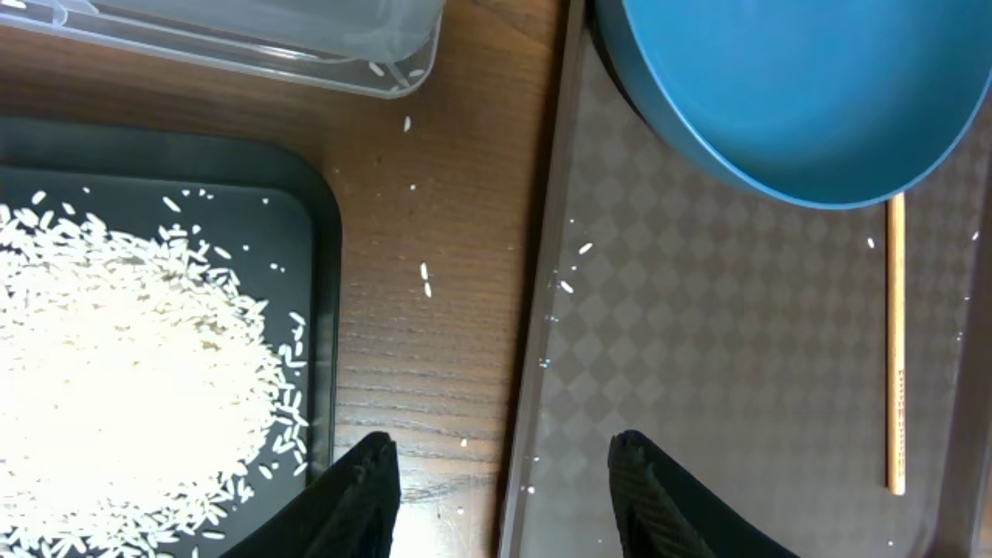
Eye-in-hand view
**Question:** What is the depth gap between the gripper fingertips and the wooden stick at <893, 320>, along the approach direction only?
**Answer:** 0.171 metres along the approach axis.

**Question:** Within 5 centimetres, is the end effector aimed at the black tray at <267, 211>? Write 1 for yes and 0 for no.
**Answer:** 0

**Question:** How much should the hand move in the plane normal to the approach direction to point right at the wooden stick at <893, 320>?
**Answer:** Shift 0.222 metres right and 0.071 metres down.

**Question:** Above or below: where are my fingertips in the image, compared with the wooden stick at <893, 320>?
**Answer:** In the image, the fingertips are below the wooden stick at <893, 320>.

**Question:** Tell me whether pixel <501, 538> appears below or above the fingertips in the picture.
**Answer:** Pixel <501, 538> appears below the fingertips in the picture.

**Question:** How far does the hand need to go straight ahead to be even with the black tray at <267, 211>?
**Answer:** About 0.105 metres, forward only.

